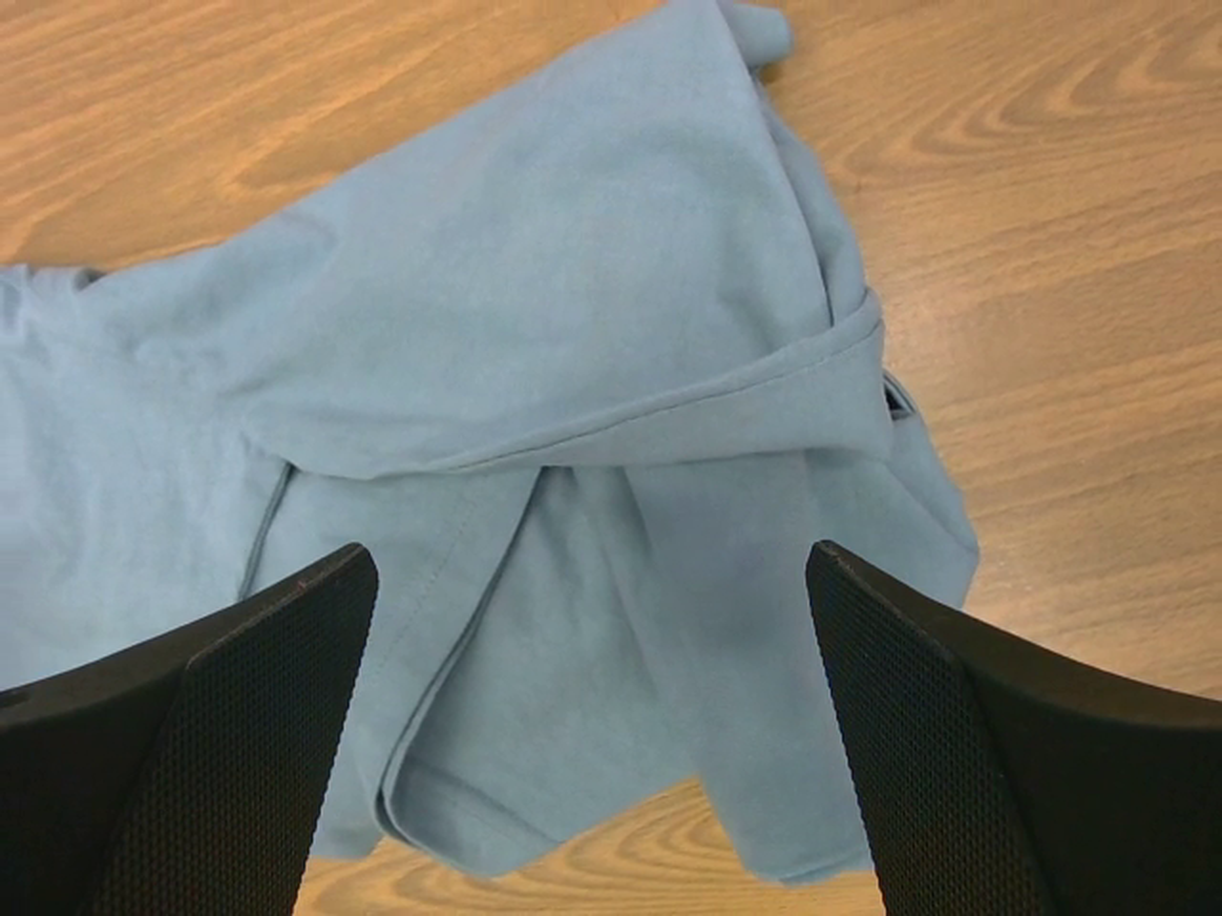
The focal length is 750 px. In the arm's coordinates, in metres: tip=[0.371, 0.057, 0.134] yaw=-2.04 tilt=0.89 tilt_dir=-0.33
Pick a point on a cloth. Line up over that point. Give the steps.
Cloth: pixel (554, 357)
Spot straight below the gripper: (638, 529)
Error right in the picture ~ -0.024 m
Error up in the picture ~ 0.051 m
Picture right, in the arm's axes = (cos(yaw), sin(yaw)) = (cos(-2.04), sin(-2.04)) = (-0.452, -0.892)
Picture up, in the arm's axes = (-sin(yaw), cos(yaw)) = (0.892, -0.452)
Move = error right * picture right + error up * picture up = -0.024 * (-0.452, -0.892) + 0.051 * (0.892, -0.452) = (0.056, -0.002) m
New position = tip + move = (0.371, 0.057) + (0.056, -0.002) = (0.427, 0.055) m
Length of the move = sqrt(0.056**2 + (-0.002)**2) = 0.056 m
Lined up before moving (within 0.02 m)? 0.056 >= 0.02, so no
